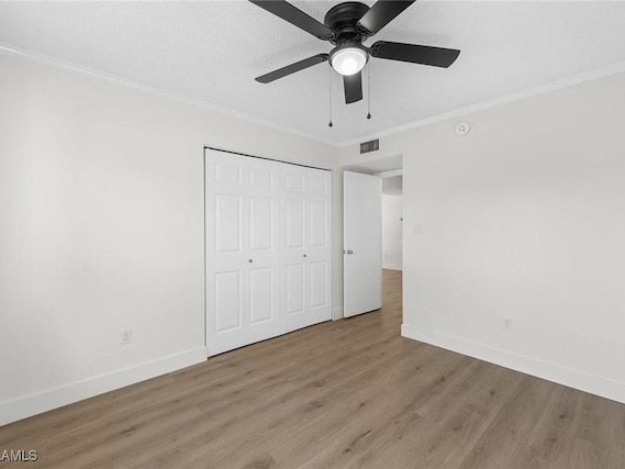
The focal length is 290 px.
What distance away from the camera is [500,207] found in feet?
8.95

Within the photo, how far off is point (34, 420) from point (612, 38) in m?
4.53

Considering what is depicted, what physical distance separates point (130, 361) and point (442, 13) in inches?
130

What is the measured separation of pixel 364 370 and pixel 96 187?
8.79 feet

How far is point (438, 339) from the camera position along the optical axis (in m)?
3.13

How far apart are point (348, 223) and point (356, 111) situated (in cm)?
155

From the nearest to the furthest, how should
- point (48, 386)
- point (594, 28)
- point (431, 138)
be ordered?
point (594, 28) < point (48, 386) < point (431, 138)

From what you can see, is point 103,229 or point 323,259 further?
point 323,259

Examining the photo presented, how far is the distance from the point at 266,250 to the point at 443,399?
84.8 inches

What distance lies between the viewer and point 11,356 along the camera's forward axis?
6.41 ft

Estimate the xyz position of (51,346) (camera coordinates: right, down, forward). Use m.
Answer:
(-1.86, 0.80, 2.09)

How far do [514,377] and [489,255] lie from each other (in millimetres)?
1067

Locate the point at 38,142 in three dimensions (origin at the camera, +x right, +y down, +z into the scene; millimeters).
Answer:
(-1915, -647, 2051)

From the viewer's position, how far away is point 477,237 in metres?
2.88

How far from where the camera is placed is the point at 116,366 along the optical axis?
7.72 ft

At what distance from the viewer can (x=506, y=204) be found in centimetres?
269

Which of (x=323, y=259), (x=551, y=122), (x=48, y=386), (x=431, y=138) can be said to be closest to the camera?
(x=48, y=386)

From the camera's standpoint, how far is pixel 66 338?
214cm

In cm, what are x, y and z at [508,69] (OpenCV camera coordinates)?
(150, -126, 223)

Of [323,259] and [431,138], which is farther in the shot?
[323,259]

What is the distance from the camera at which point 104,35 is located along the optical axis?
1.84 m

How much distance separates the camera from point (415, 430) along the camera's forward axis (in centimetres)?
184

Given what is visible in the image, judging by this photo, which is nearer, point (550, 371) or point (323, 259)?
point (550, 371)
